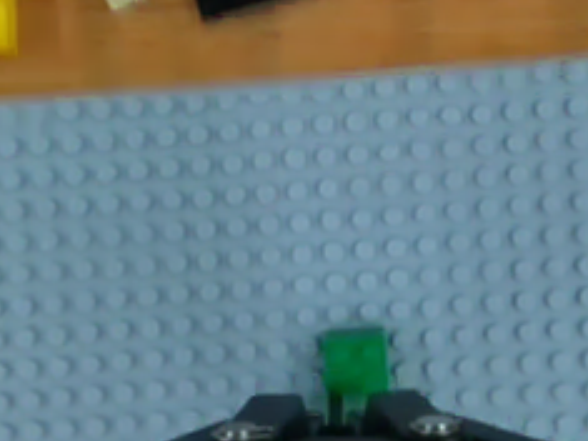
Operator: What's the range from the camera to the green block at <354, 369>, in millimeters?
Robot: 280 mm.
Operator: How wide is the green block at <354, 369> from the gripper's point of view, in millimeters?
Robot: 17 mm.
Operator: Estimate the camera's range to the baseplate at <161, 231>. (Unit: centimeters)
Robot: 28.7 cm.
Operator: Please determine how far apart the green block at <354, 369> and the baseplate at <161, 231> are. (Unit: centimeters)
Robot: 6.0 cm.
